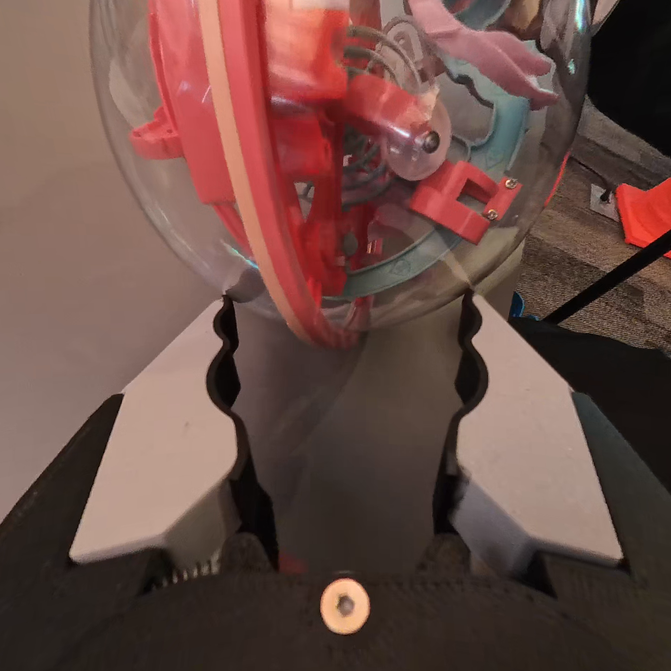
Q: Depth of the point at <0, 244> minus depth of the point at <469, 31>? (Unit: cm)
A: 10.0 cm
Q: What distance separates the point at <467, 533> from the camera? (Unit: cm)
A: 7.0 cm
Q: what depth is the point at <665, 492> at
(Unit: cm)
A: 6.5 cm
